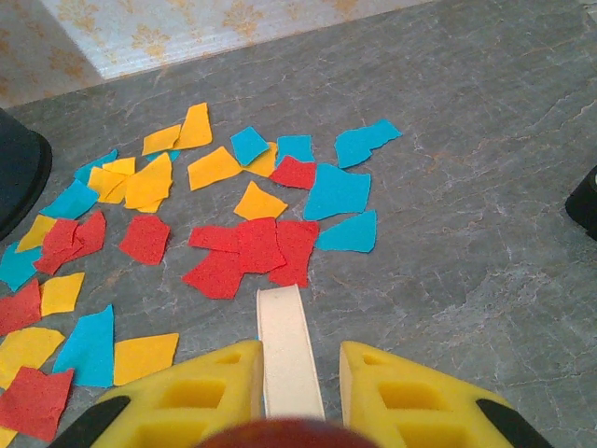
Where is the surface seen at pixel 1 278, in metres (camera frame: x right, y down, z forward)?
(-0.348, 0.067, 0.418)

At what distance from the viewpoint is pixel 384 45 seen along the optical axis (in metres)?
0.466

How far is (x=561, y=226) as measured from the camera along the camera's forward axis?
30.5 cm

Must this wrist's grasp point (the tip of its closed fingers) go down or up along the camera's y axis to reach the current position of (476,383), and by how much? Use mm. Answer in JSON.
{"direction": "down", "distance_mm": 84}

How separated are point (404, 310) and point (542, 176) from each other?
18.0 cm

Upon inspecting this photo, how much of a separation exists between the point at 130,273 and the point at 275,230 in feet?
0.533

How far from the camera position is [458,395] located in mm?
65

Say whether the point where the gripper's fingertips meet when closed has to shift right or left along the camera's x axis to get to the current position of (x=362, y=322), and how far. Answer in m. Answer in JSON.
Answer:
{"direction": "right", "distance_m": 0.050}

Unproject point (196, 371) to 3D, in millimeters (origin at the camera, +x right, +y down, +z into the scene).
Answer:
(-22, 30, 74)

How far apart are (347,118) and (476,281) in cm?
22.6

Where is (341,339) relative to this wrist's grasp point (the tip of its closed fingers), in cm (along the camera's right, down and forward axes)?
(3.2, 6.3, 20.8)

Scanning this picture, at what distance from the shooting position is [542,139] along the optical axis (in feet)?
1.147

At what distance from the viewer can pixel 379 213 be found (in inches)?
13.77

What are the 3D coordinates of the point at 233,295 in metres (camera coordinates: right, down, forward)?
(-0.064, 0.070, 0.341)

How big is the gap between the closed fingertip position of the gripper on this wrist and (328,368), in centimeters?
21.7

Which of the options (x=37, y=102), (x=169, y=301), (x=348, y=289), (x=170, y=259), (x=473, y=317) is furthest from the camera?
(x=37, y=102)

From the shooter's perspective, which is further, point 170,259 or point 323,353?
point 170,259

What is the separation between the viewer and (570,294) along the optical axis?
0.279 m

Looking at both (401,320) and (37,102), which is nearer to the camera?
(401,320)

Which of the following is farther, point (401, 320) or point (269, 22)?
point (269, 22)

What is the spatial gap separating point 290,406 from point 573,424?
0.218 metres

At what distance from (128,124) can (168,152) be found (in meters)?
0.100

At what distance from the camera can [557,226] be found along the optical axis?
30.6cm

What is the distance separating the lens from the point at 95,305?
14.64 inches

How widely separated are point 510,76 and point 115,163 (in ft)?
1.573

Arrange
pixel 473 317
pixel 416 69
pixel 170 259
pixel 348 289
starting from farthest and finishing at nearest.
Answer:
pixel 416 69 > pixel 170 259 > pixel 348 289 > pixel 473 317

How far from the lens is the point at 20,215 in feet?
1.499
